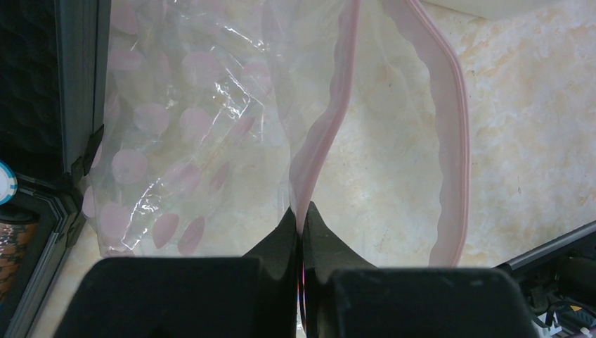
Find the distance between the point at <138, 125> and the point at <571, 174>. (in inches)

20.8 in

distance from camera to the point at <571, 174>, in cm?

Approximately 40.1 cm.

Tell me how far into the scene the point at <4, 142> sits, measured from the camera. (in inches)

The depth is 8.7 in.

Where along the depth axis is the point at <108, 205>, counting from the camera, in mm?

That's 278 mm.

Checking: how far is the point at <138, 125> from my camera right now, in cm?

That's 28.2 cm.

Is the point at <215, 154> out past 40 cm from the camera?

nope

